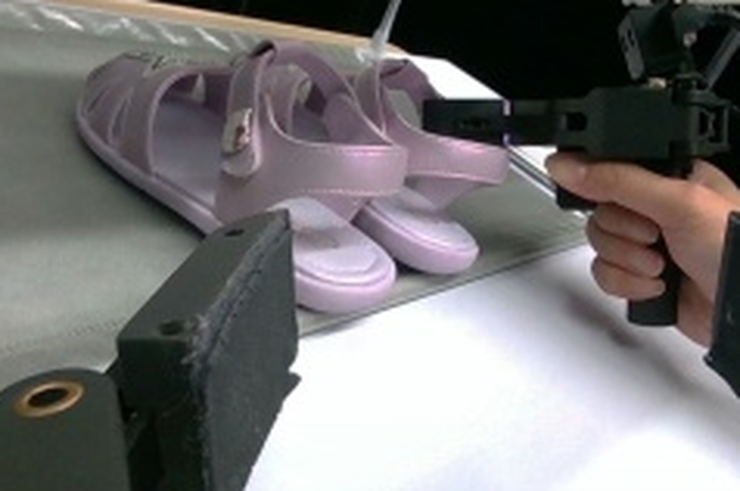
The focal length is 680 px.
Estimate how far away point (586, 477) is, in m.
0.246
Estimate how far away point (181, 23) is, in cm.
44.5
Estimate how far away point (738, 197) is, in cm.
31.7
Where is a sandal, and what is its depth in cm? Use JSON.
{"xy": [203, 128], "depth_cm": 31.5}
